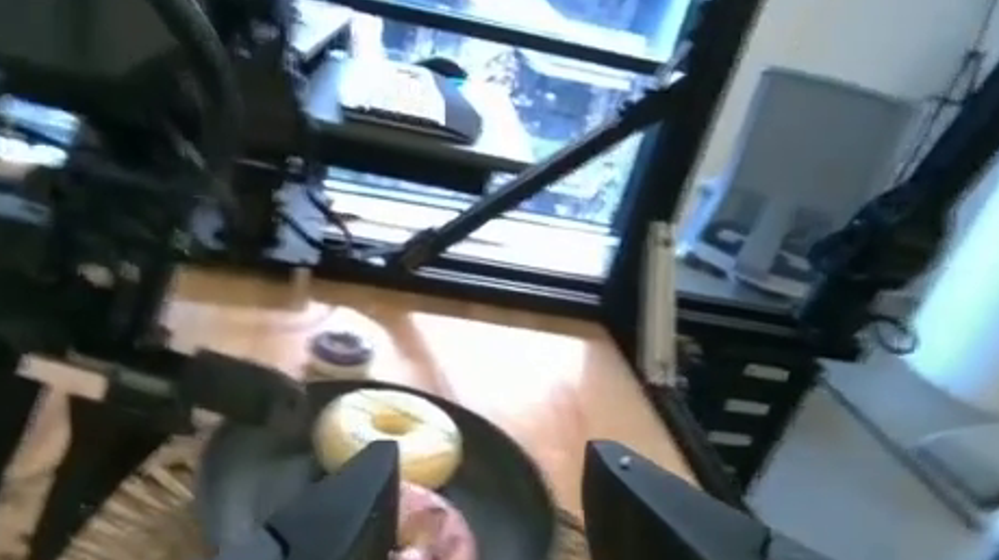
| the pale-iced donut at pixel [374, 413] lateral position vs fingertips | Left 4 cm. |
| the pale-iced donut at pixel [374, 413] depth along approach from the fingertips | 29 cm. |
